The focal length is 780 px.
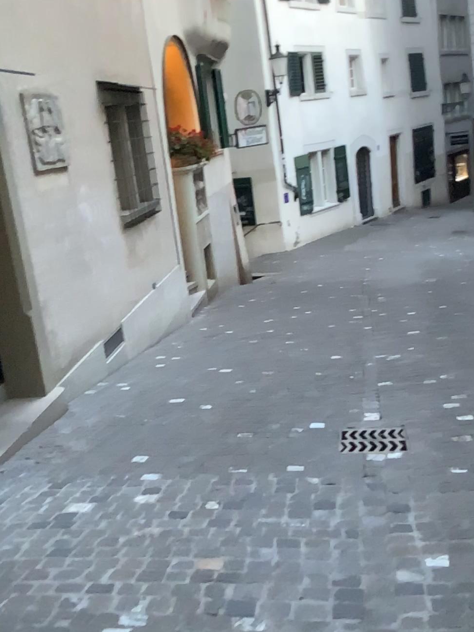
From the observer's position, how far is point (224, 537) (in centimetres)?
325

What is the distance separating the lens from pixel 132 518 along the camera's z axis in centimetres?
352

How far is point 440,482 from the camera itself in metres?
3.69

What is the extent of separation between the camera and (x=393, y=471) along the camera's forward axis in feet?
12.8

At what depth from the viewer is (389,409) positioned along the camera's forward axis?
497cm

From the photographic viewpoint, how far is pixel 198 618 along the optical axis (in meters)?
2.60

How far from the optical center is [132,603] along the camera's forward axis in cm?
271

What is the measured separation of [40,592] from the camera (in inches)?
112

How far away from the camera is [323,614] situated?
8.50 feet
